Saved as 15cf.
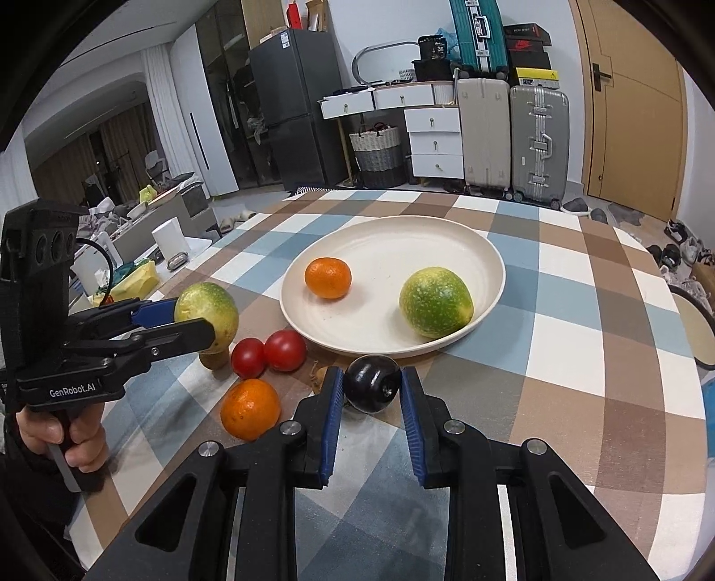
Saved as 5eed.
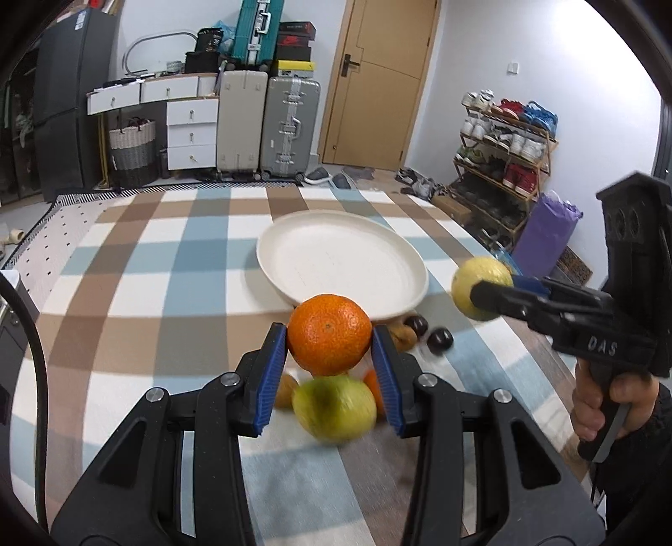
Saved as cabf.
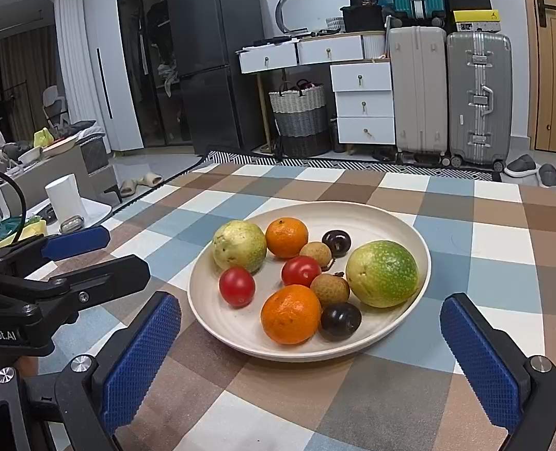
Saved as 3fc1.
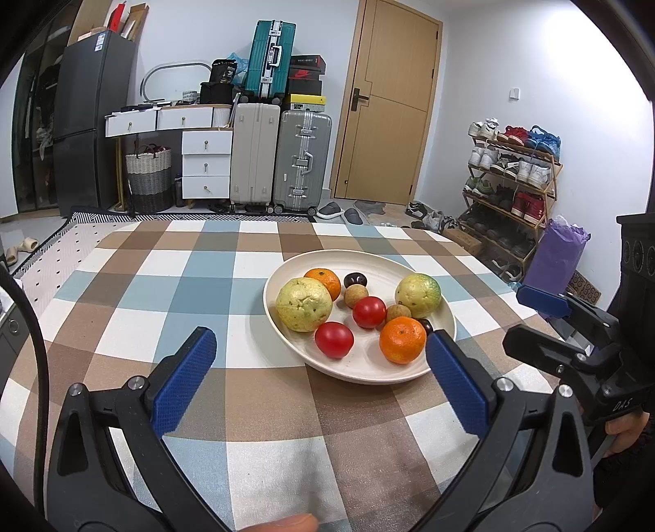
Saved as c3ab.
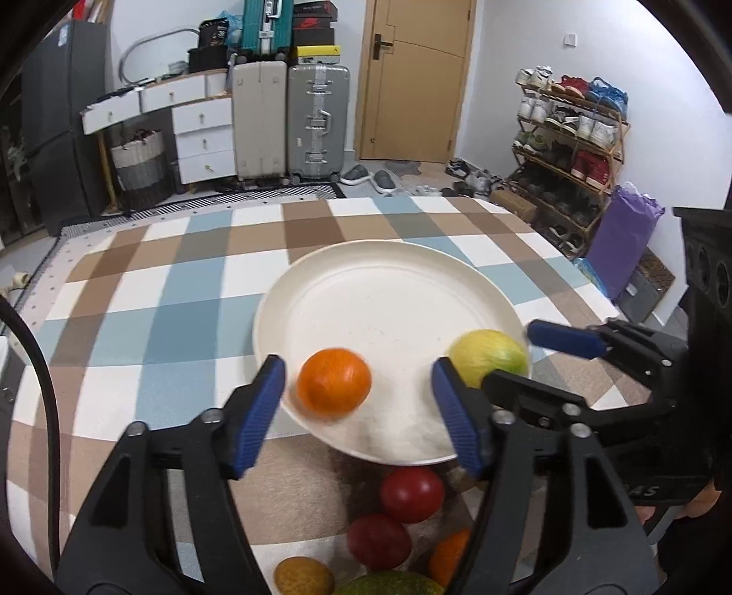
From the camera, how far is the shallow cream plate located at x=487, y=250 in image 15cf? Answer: 0.24 m
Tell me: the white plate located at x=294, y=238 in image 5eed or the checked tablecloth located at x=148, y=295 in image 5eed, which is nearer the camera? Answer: the checked tablecloth
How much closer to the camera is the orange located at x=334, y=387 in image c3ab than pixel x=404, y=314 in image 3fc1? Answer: 0.10 m
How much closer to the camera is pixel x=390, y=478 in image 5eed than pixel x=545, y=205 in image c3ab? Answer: 1.26 m
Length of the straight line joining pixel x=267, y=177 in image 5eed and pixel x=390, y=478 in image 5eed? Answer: 2.03 m
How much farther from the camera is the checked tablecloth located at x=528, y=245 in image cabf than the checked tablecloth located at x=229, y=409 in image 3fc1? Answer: 0.08 m
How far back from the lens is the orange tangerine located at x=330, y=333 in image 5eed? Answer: 0.11 m
